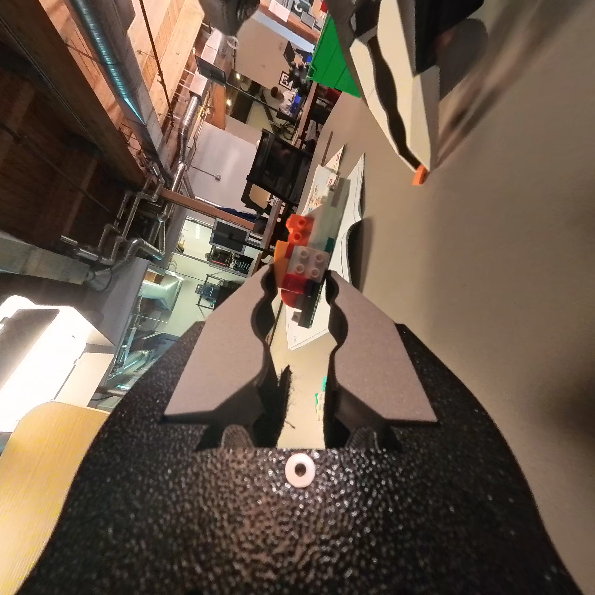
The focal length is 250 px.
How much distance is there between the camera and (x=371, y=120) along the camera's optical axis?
0.36 m

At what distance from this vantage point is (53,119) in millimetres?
3037

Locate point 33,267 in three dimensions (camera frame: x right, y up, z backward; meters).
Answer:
(-2.797, 0.313, -2.640)

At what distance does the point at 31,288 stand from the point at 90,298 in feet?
3.89

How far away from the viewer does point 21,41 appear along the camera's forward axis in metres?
2.09

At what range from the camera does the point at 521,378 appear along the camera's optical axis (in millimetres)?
99

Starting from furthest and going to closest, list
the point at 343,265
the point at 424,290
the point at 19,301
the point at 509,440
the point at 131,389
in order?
the point at 19,301
the point at 343,265
the point at 424,290
the point at 509,440
the point at 131,389

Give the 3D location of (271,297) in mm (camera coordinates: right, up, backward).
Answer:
(-13, 0, -129)

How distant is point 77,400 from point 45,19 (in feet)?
10.59

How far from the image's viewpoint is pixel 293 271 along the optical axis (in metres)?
0.13

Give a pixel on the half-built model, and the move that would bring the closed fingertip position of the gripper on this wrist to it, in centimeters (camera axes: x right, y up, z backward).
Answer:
(304, 267), offset (0.3, 0.0, 2.7)

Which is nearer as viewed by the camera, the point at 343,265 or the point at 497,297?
the point at 497,297

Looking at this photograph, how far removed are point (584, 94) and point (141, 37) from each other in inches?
221.20

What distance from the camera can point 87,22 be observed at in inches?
86.74

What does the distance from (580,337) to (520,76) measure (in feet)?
0.50

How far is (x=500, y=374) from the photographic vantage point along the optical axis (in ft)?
0.35

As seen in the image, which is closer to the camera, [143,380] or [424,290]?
[143,380]

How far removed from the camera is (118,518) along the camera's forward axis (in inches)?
1.72
